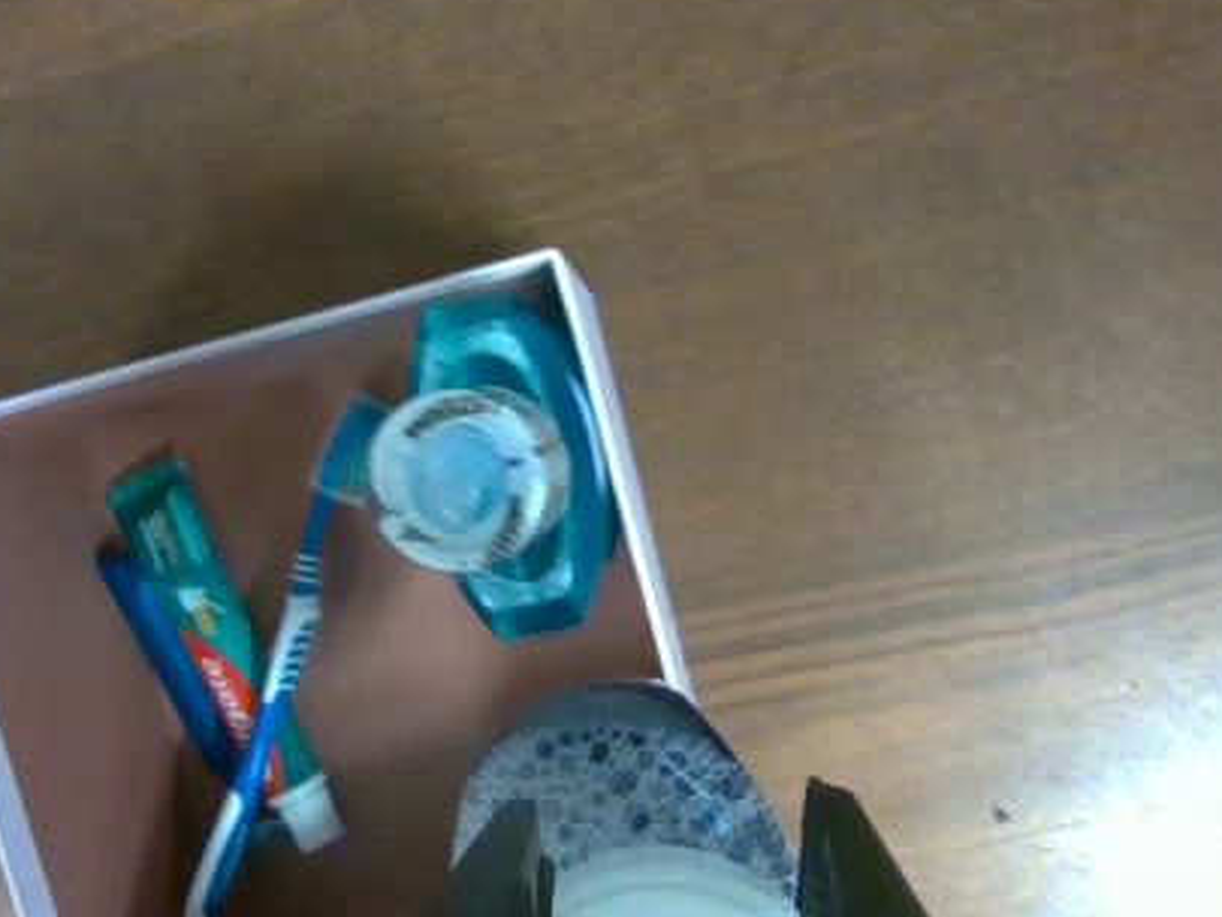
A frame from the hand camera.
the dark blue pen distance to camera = 0.337 meters
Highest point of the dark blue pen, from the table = 0.019 meters
